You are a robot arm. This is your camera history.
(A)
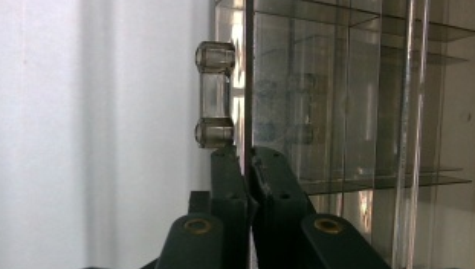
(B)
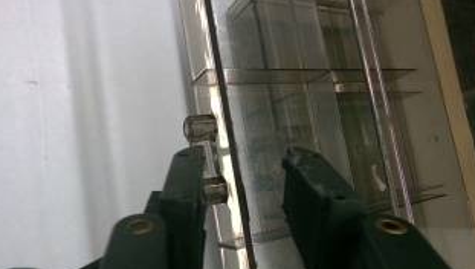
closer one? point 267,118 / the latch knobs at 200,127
the latch knobs at 200,127
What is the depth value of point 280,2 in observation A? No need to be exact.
18 cm
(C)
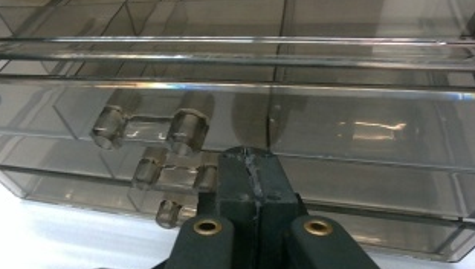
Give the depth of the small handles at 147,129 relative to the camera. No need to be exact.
10 cm
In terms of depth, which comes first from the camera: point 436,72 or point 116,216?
point 436,72
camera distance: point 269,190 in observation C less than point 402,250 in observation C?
yes
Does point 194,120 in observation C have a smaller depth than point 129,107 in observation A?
yes
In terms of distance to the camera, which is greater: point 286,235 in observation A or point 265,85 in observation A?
point 265,85 in observation A
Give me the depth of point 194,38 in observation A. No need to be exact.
19 cm
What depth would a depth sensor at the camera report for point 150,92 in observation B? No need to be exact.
21 cm
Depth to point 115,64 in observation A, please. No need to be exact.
17 cm
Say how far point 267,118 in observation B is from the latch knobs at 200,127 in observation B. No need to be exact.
11 cm
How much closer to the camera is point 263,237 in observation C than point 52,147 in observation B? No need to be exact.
10 cm
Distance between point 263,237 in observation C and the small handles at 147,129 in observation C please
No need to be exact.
5 cm
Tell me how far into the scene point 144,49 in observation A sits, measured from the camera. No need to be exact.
18 cm
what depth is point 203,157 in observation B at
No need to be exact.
11 cm
